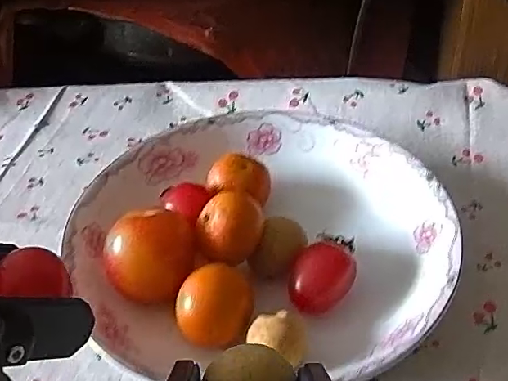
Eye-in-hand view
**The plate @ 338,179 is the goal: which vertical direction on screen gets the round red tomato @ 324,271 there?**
Up

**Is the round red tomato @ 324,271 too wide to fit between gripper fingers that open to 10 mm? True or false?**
True

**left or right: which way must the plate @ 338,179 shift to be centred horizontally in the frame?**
Left

